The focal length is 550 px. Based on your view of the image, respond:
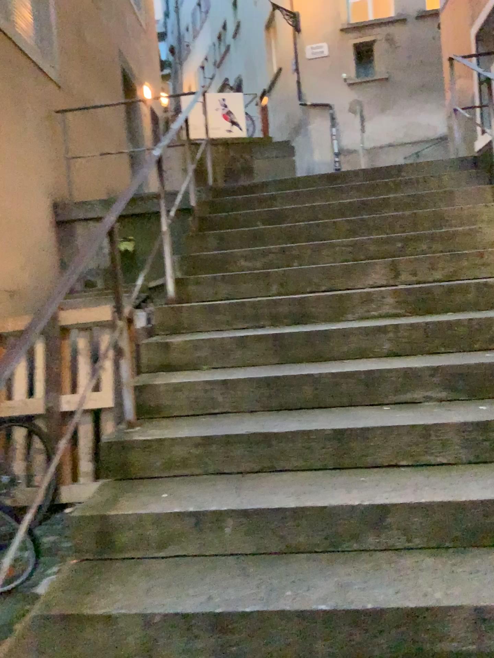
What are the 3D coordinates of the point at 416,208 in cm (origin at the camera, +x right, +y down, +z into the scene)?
(127, -84, 404)

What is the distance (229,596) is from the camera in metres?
1.58

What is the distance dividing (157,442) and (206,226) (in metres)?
2.34

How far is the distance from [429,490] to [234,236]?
8.24 ft

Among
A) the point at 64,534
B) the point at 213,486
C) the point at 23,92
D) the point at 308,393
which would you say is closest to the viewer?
the point at 213,486

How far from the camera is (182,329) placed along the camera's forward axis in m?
2.99

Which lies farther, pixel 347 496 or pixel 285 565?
pixel 347 496

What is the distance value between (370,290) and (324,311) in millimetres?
326

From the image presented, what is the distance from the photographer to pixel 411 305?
2889 mm

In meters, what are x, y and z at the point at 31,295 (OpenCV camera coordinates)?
(-1.73, -0.21, 4.39)

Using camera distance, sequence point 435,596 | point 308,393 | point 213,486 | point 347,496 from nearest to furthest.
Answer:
1. point 435,596
2. point 347,496
3. point 213,486
4. point 308,393

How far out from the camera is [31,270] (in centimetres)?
450

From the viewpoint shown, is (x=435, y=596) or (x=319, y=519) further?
(x=319, y=519)

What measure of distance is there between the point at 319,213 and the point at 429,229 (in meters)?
0.83

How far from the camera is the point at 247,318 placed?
119 inches

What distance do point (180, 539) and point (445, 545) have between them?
867 millimetres

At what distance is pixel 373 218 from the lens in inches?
156

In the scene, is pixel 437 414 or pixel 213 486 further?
pixel 437 414

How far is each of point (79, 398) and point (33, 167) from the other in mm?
2534

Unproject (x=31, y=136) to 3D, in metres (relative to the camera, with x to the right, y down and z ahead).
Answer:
(-1.89, -1.63, 4.78)

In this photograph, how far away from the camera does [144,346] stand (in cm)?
286

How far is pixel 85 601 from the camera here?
1628mm

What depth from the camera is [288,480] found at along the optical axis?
201 centimetres
